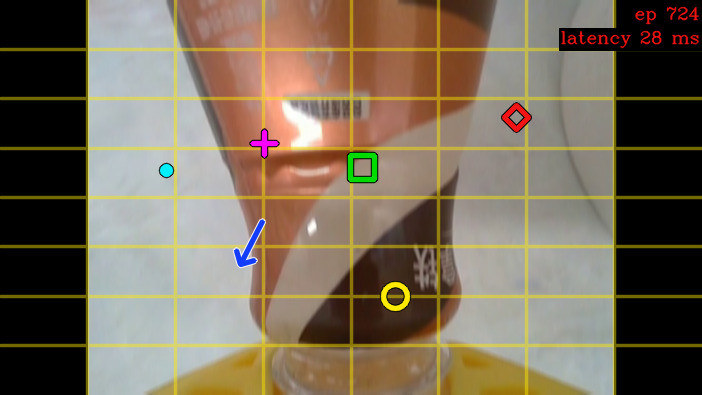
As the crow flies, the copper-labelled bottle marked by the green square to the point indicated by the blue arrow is 15 centimetres.
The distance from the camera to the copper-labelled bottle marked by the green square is 6 centimetres.
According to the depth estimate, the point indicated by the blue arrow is 19 centimetres from the camera.
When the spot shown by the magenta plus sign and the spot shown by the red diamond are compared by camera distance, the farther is the spot shown by the red diamond.
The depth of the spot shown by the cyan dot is 21 centimetres.
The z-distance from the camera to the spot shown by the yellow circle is 6 centimetres.
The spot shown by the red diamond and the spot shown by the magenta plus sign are 16 centimetres apart.
